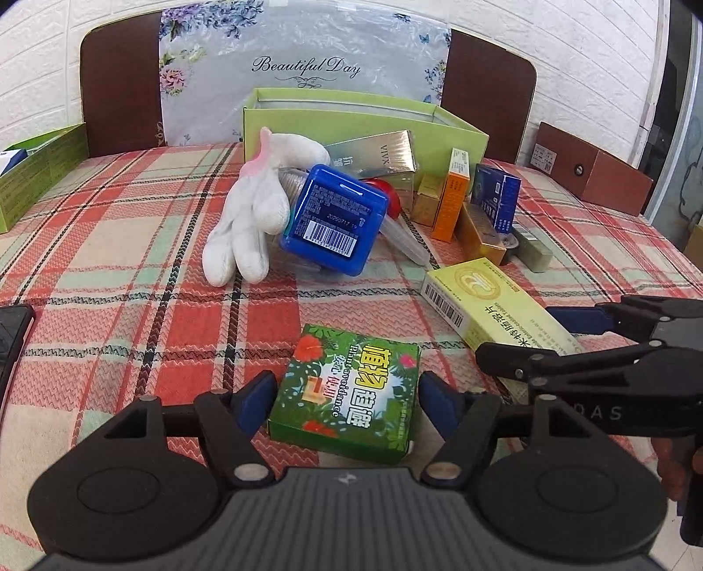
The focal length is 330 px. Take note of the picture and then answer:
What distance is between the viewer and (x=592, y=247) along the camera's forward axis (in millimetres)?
361

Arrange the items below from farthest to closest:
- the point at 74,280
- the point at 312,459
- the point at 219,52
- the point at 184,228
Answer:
the point at 219,52, the point at 184,228, the point at 74,280, the point at 312,459

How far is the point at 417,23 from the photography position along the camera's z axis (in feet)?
1.29

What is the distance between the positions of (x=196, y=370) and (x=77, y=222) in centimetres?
25.4

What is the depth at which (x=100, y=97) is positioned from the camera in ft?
1.18

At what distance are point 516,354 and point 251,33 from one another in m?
0.54

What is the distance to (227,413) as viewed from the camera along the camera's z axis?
0.09 m

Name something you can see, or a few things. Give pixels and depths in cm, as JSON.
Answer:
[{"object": "blue box", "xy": [336, 220], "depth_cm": 19.2}, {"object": "brown box", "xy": [589, 169], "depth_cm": 45.1}, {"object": "small green floral box", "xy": [347, 391], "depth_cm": 13.7}, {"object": "white glove", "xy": [255, 211], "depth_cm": 19.3}]

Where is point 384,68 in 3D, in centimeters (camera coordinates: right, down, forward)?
(6.2, -37.9, 44.2)

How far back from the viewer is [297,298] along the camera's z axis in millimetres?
213

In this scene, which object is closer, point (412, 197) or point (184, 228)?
point (184, 228)

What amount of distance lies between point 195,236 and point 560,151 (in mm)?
668

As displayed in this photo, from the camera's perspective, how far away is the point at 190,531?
0.130ft

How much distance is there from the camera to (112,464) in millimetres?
51

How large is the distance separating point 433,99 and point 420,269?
418mm

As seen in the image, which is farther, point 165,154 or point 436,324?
point 165,154

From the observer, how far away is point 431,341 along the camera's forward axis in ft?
0.64

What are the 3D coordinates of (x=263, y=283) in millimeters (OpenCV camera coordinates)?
(-58, -9, 221)
